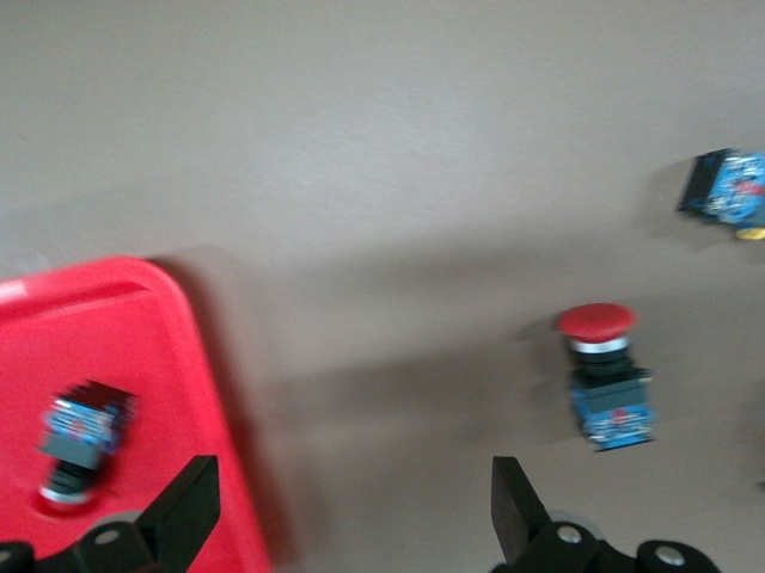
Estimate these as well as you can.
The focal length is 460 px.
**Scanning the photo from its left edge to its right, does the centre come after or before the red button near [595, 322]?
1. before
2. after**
1

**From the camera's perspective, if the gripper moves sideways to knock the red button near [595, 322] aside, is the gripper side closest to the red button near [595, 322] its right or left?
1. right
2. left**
1

